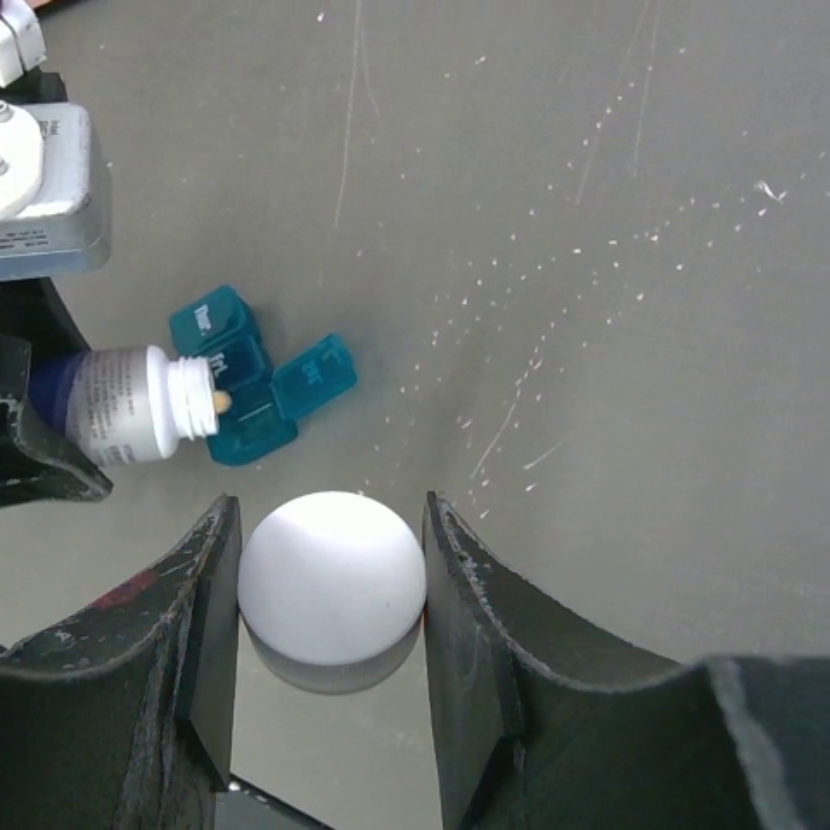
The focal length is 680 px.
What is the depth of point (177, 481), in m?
0.348
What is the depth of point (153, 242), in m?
0.402
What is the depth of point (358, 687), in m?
0.130
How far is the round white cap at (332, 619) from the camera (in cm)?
13.7
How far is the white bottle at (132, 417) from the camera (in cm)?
28.3
